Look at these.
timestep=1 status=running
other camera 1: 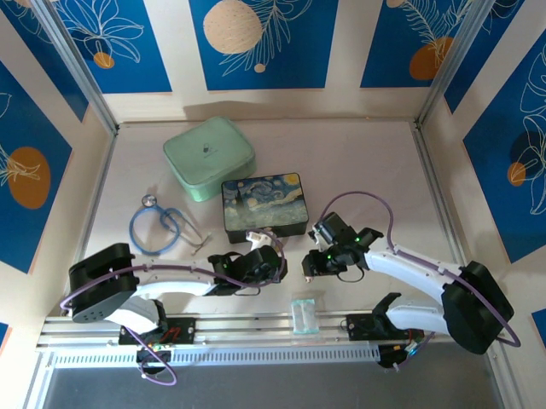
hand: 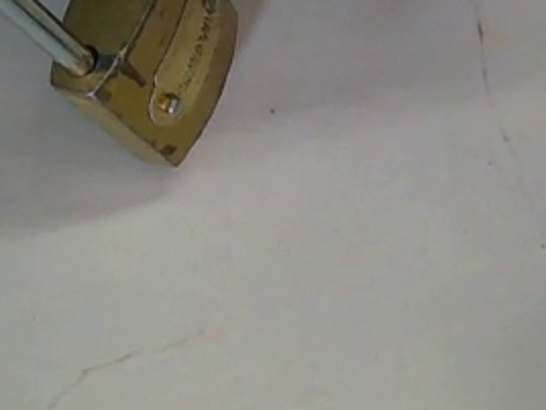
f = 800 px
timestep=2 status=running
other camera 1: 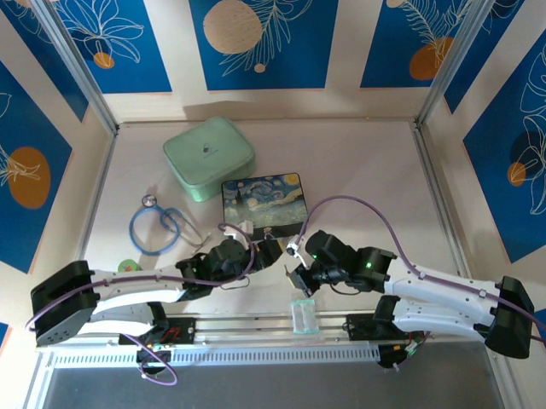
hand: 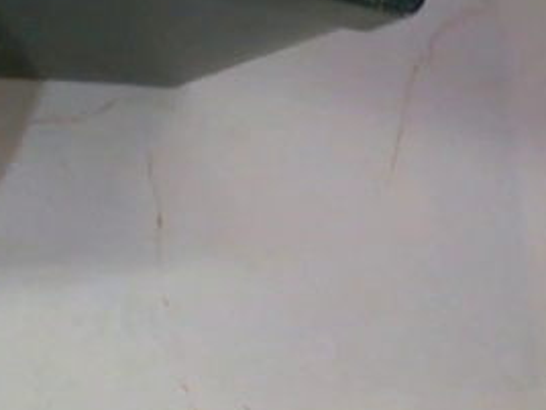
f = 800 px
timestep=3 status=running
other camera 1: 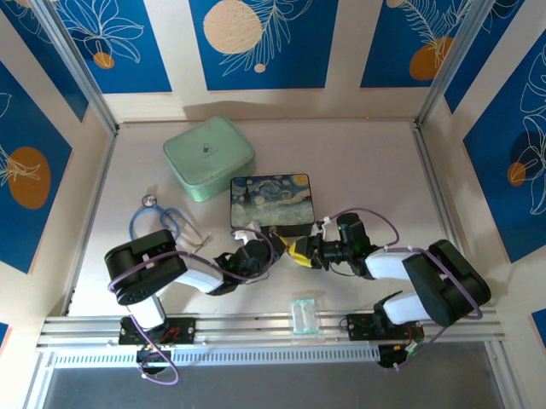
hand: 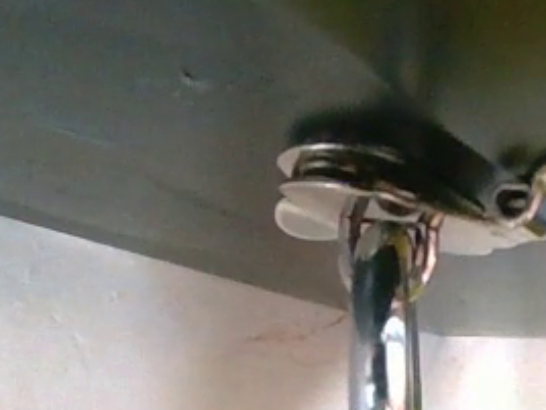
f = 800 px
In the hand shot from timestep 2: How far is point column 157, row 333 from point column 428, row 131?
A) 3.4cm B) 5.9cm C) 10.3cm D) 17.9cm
D) 17.9cm
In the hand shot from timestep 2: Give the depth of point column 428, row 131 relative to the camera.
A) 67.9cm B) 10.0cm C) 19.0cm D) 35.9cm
D) 35.9cm
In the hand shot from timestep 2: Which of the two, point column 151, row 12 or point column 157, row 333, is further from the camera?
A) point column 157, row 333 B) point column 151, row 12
A) point column 157, row 333
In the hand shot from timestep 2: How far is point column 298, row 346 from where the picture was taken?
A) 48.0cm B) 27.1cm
B) 27.1cm
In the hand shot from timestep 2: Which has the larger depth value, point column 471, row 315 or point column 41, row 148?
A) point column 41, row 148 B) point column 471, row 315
B) point column 471, row 315
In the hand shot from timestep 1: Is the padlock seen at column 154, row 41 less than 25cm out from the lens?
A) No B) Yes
B) Yes
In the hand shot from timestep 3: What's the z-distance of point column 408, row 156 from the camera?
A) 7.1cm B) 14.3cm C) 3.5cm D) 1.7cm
A) 7.1cm
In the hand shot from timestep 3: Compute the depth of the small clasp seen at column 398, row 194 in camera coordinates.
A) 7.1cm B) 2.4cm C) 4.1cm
A) 7.1cm
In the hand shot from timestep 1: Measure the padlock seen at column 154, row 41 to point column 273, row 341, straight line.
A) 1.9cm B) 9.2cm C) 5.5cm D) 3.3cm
C) 5.5cm
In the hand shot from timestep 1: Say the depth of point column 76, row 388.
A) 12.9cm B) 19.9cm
A) 12.9cm
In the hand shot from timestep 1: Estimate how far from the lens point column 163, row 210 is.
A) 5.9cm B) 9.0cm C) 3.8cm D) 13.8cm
D) 13.8cm
